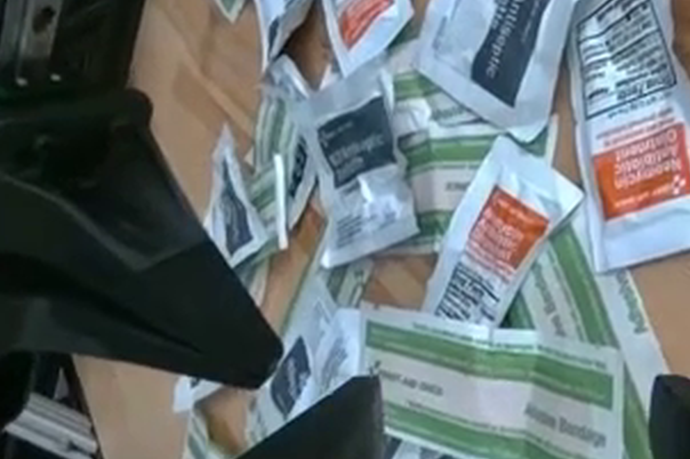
Where should a robot be, left or right of the green strip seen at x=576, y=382, to push it away from the side edge of the picture it's nearest?
(A) right
(B) left
A
Which side of centre would the green strip appear on in a copy of this photo wrongly mirrored left-to-right once, left or right?
(A) left
(B) right
A
